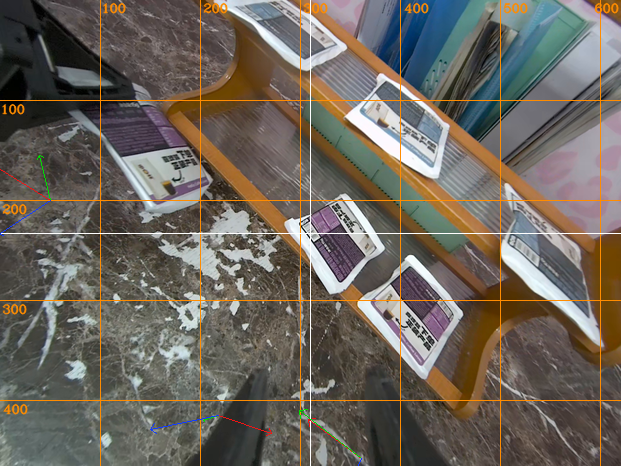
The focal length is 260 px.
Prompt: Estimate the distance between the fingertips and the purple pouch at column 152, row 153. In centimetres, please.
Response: ~21.8 centimetres

